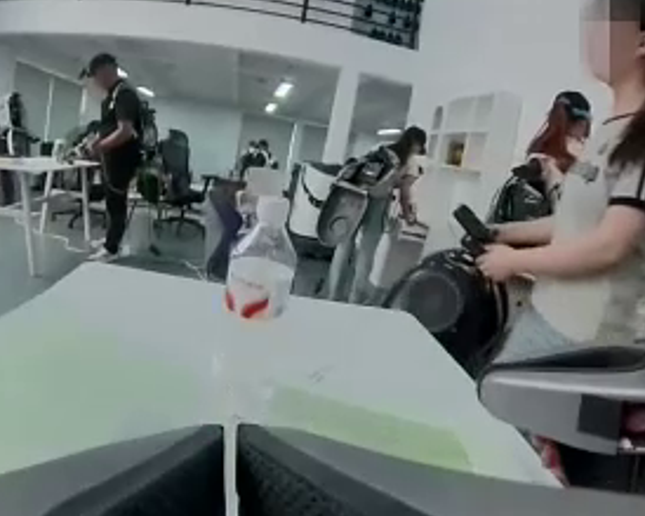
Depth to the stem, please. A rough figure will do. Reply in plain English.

This image doesn't seem to have a stem in it.

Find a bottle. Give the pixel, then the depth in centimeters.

257,274, 36 cm

